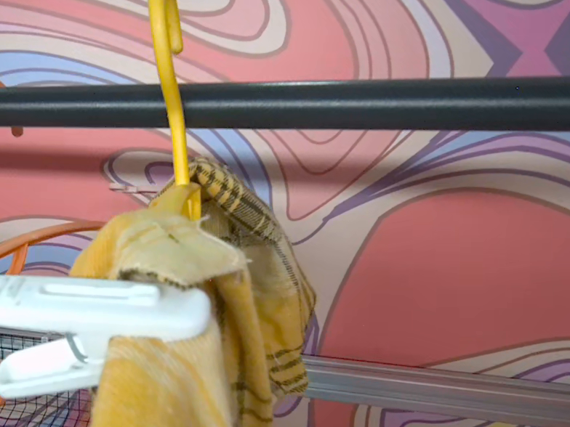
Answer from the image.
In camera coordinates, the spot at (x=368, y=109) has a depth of 22.8 cm.
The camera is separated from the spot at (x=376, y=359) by 55.9 cm.
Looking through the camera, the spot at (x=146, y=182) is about 50.3 cm away.
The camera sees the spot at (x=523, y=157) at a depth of 53.2 cm.
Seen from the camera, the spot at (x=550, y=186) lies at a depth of 53.9 cm.
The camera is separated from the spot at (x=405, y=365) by 56.1 cm.
